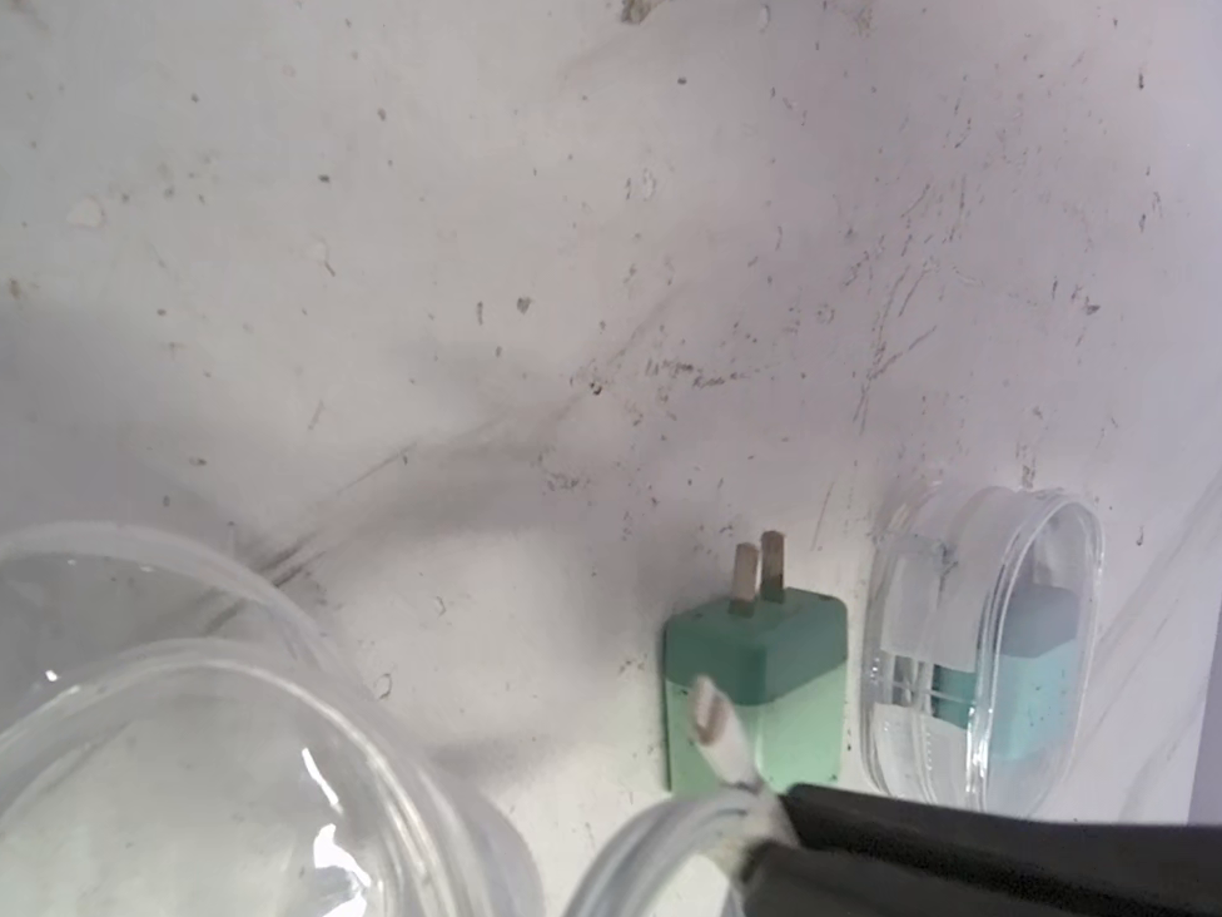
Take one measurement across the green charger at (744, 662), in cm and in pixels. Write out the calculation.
Actual size ≈ 4.5 cm
Edge pixels: (661, 666), (846, 658)
Size in pixels = √((846 - 661)² + (666 - 658)²) = 185 px
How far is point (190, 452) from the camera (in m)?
0.127
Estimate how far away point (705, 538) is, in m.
0.207
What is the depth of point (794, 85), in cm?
20.5
